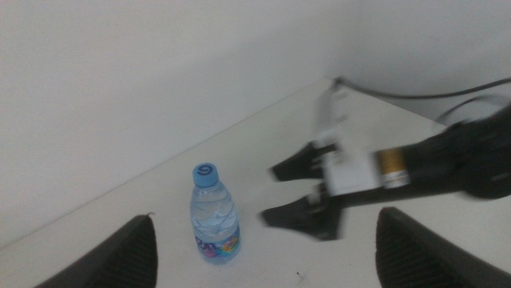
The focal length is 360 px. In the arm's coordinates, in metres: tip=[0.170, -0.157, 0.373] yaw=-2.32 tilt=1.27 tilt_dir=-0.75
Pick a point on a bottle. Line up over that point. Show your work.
Bottle: pixel (213, 214)
Going straight down, the gripper lands: below the picture
Error right in the picture ≈ -0.069 m
Error up in the picture ≈ 0.243 m
Picture right, in the arm's axes = (cos(yaw), sin(yaw)) = (cos(-2.32), sin(-2.32)) = (-0.681, -0.732)
Picture up, in the arm's axes = (-sin(yaw), cos(yaw)) = (0.732, -0.681)
Move = error right × picture right + error up × picture up = -0.069 × (-0.681, -0.732) + 0.243 × (0.732, -0.681) = (0.225, -0.115) m
New position = tip + move = (0.170, -0.157) + (0.225, -0.115) = (0.395, -0.272) m
Length of the move = √(0.225² + (-0.115)²) = 0.253 m
Lined up before the move (within 0.02 m)? 0.253 ≥ 0.02, so no
